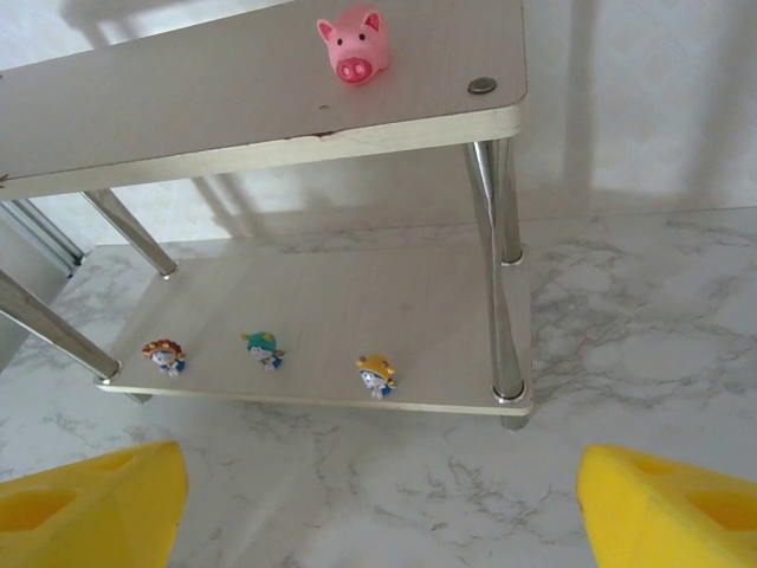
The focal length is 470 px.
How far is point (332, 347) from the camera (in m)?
0.494
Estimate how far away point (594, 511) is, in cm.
8.7
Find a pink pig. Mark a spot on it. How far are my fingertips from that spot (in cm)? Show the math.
Where the fingertips would meet: at (381, 467), depth ≈ 9.3 cm
Pink pig: at (356, 40), depth ≈ 22.4 cm
Forward = object depth - fingertip depth = 22.4 - 9.3 = 13.1 cm
Right of the fingertips ≈ -1.1 cm
Down from the fingertips ≈ -15.5 cm
Straight-line distance = √(forward² + right² + down²) = √(13.1² + (-1.1)² + (-15.5)²) = 20.3 cm
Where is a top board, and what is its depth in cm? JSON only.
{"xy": [238, 94], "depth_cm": 27.2}
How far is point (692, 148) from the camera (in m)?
0.504
